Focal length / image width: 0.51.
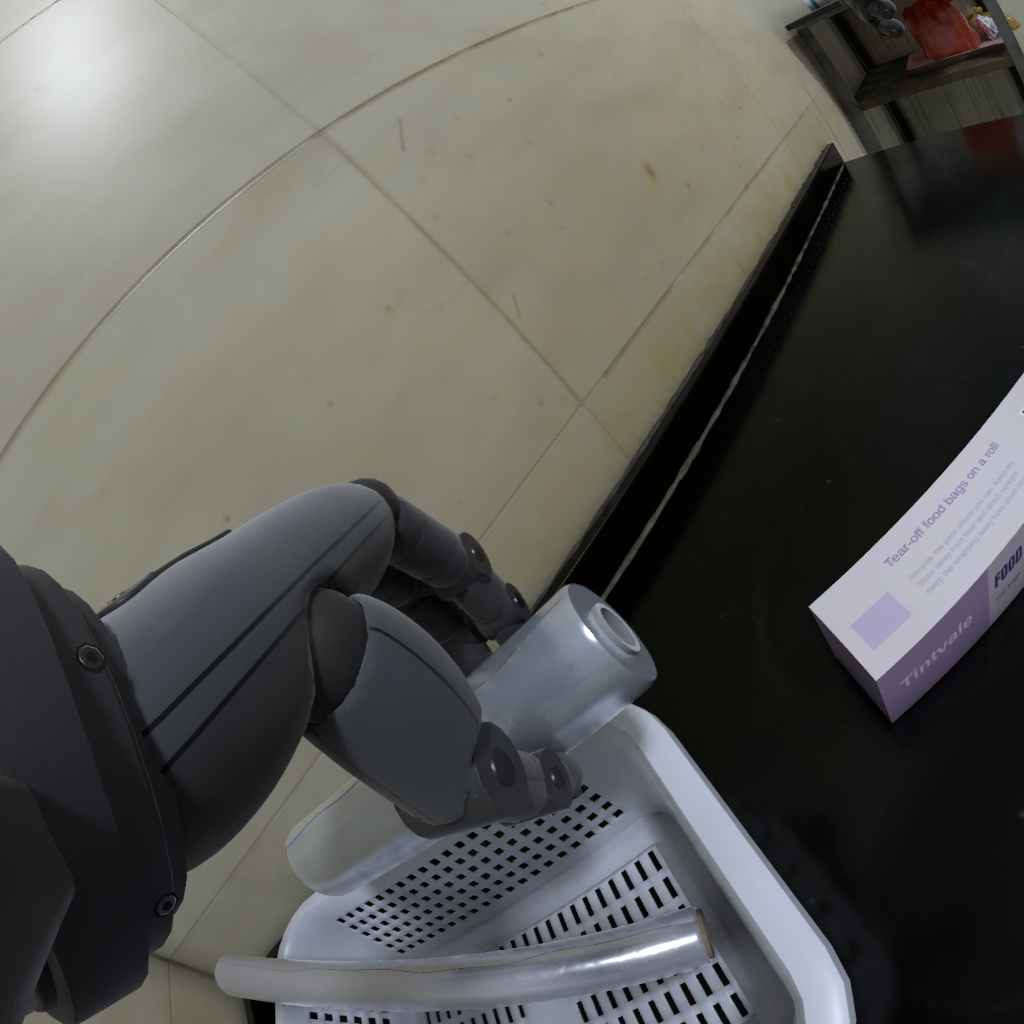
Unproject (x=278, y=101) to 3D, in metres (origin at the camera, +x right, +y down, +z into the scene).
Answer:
(-0.171, -0.301, 0.276)

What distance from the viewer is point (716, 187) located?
49.3 cm

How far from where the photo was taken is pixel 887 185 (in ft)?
1.649

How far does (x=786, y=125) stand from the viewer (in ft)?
1.894

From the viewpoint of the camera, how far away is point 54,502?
0.239m

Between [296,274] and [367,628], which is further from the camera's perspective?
[296,274]

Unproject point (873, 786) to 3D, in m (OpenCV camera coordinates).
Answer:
(0.171, 0.130, 0.184)

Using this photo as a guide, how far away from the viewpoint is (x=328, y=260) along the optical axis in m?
0.313

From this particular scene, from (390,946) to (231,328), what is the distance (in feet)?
1.500

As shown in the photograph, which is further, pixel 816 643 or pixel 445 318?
pixel 445 318

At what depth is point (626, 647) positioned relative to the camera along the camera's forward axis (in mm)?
149

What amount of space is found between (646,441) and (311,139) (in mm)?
369

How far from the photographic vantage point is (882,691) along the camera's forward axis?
0.180 m

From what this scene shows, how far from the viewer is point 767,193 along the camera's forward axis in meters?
0.544

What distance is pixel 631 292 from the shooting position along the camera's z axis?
0.438m

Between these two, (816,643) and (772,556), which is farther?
(772,556)

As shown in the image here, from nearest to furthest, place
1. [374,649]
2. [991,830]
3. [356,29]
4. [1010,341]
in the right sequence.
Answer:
1. [374,649]
2. [991,830]
3. [1010,341]
4. [356,29]

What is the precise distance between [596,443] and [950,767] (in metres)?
0.345

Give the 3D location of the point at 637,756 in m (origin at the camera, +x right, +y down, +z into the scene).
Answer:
(0.057, 0.112, 0.218)

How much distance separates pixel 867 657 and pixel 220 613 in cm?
23.3

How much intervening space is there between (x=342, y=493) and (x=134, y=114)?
374 mm

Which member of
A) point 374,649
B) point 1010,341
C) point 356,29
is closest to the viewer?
point 374,649

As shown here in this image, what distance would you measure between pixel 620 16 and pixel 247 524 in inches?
27.38
